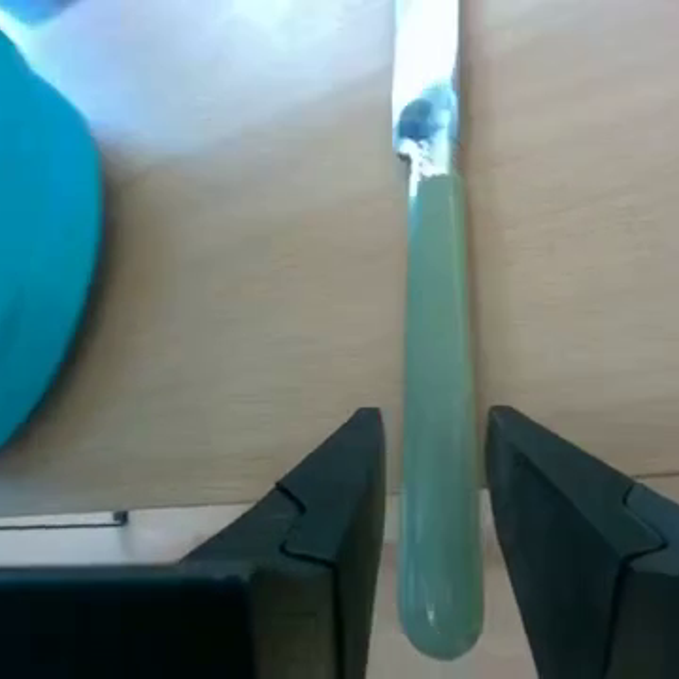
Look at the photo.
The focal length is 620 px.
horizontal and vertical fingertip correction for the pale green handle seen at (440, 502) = 0.1 centimeters left / 1.4 centimeters down
